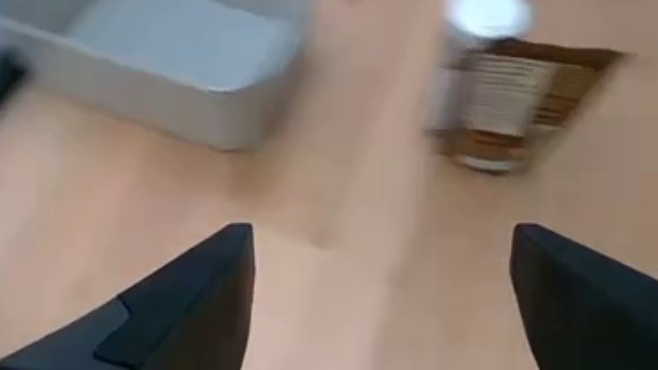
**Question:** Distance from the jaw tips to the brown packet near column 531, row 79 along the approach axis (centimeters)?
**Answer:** 22.6 centimeters

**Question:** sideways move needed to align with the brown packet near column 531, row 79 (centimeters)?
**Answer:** right by 10.4 centimeters

